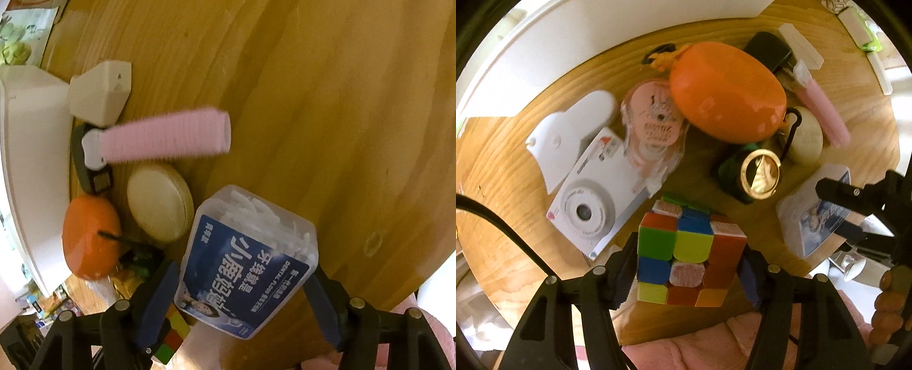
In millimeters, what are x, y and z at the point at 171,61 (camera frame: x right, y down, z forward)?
(-36, -77, 114)

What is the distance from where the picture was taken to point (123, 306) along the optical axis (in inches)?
2.69

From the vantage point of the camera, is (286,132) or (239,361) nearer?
(286,132)

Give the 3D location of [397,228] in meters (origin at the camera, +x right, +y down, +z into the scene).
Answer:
(0.092, 0.022, 0.088)

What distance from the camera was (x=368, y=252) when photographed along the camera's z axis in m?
0.098

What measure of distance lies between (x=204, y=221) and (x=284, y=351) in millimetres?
163

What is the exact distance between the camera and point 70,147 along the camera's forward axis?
0.182m

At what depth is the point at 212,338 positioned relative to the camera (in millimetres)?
183

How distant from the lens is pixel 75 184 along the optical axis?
7.85 inches

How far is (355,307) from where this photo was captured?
0.061 metres

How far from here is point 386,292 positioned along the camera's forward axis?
98mm

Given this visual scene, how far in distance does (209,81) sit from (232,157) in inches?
1.80

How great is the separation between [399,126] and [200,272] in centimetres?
12.4

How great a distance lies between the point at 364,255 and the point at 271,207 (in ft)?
0.210

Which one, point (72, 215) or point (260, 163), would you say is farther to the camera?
point (72, 215)

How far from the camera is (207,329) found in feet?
0.591

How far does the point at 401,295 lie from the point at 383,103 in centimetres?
12.2

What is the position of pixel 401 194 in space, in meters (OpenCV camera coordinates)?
(0.088, 0.003, 0.083)

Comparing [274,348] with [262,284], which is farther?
[274,348]

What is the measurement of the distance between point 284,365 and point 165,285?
17.8 centimetres

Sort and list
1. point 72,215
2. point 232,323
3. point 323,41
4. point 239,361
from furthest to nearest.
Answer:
1. point 239,361
2. point 72,215
3. point 232,323
4. point 323,41

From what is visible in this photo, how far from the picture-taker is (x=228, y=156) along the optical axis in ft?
0.385

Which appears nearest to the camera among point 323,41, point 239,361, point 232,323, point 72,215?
point 323,41
